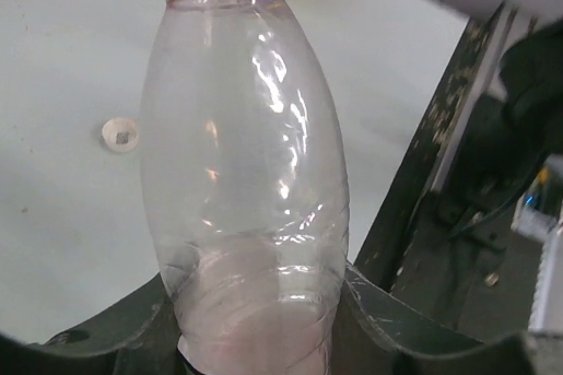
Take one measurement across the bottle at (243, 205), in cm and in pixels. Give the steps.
Real size ≈ 4.9 cm
Edge pixels: (144, 205), (348, 205)
Size in pixels = 348 - 144 = 204 px
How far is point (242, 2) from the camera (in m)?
0.09
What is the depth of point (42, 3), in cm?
45.2
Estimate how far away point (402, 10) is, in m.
0.56
